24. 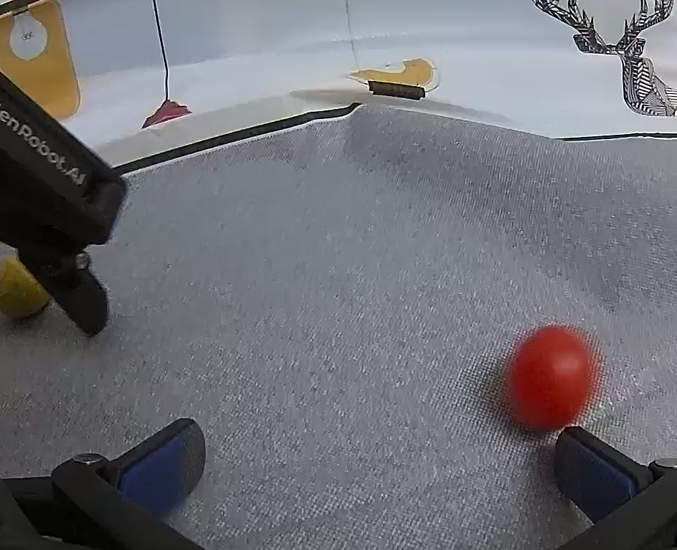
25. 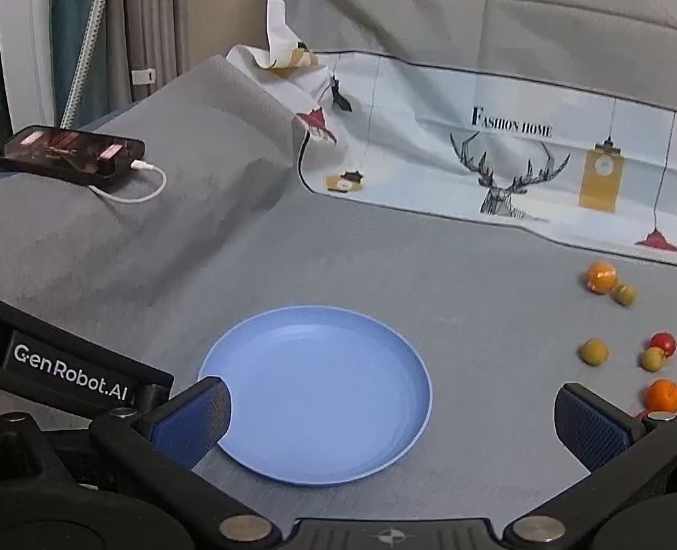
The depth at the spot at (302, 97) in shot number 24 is 28 cm.
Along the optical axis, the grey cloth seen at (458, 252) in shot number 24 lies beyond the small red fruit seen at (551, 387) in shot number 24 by 7 cm.
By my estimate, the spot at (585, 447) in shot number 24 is 11 cm from the camera.
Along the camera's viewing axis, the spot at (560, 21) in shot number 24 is 37 cm out.
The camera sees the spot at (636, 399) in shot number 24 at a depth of 14 cm.
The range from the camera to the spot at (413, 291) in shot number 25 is 55 cm.
